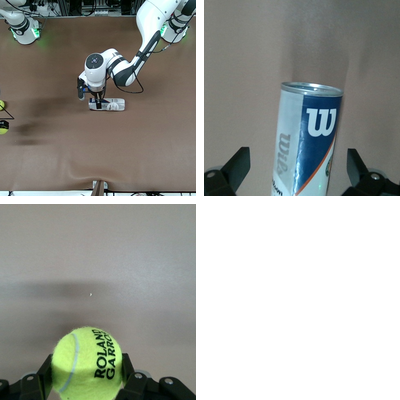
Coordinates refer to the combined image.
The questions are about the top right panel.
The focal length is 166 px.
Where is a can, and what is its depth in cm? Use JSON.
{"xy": [307, 140], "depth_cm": 17.4}
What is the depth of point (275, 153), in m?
0.199
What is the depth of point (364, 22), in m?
0.217
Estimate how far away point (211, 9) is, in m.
0.238
